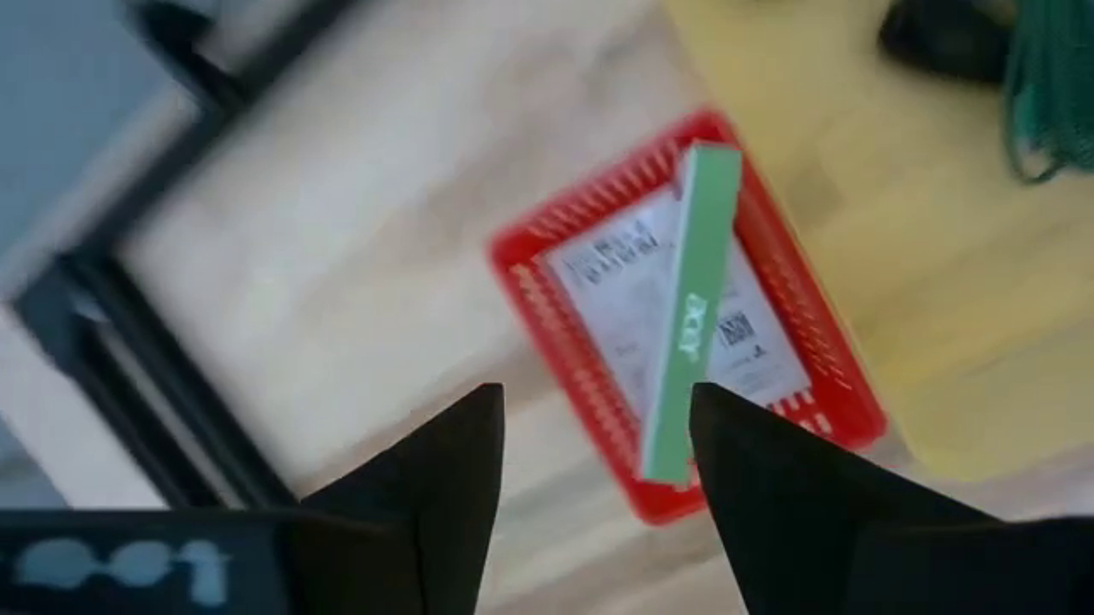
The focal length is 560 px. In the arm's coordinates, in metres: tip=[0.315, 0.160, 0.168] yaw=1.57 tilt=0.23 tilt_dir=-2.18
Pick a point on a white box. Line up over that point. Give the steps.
White box: at (624, 291)
Going straight down, the gripper lands at: (639, 277)
Error right in the image ≈ -0.007 m
Error up in the image ≈ -0.008 m
Image right, in the arm's axes = (cos(yaw), sin(yaw)) = (cos(1.57), sin(1.57)) = (0.001, 1.000)
Image up, in the arm's axes = (-sin(yaw), cos(yaw)) = (-1.000, 0.001)
Move = error right × image right + error up × image up = -0.007 × (0.001, 1.000) + (-0.008) × (-1.000, 0.001) = (0.008, -0.007) m
New position = tip + move = (0.315, 0.160) + (0.008, -0.007) = (0.323, 0.153) m
Distance to move = √(0.008² + (-0.007)²) = 0.011 m
Lined up before the move (within 0.02 m)? 0.011 < 0.02, so yes
